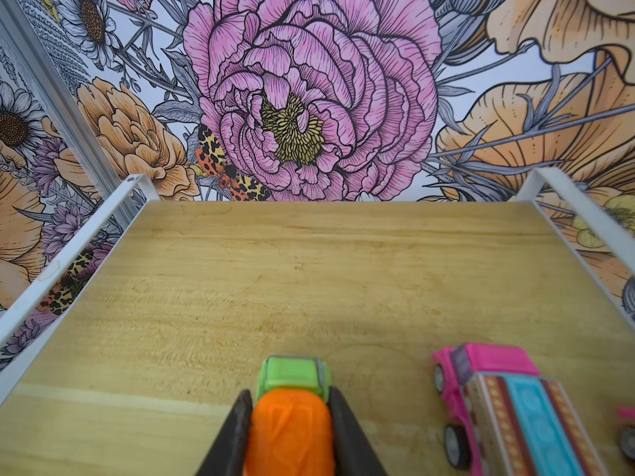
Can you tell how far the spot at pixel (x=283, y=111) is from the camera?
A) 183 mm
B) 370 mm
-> B
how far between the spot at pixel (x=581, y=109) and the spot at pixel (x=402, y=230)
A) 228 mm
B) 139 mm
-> A
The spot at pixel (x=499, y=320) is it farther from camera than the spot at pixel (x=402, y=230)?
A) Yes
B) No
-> B
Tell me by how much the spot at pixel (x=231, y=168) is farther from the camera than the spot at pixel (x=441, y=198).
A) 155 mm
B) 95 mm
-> B
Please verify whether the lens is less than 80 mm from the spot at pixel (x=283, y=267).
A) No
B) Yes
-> A
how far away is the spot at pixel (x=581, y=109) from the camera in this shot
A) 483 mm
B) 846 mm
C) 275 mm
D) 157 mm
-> C
